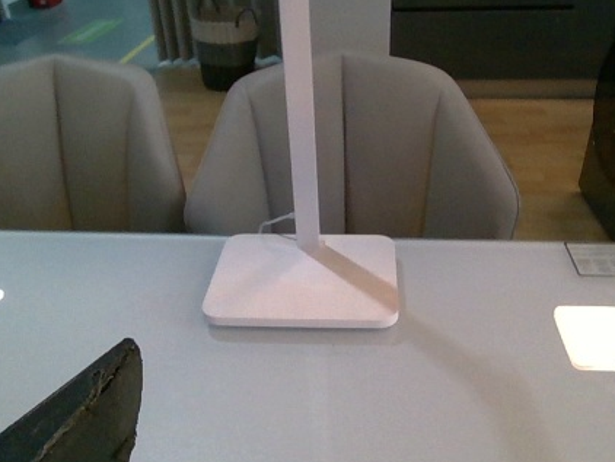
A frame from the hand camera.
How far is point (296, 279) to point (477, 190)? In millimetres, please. 356
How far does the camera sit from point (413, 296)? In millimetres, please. 695
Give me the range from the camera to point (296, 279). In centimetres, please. 70.1
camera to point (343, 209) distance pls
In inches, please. 40.1
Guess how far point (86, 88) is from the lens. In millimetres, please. 984
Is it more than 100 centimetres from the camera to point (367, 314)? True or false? False.
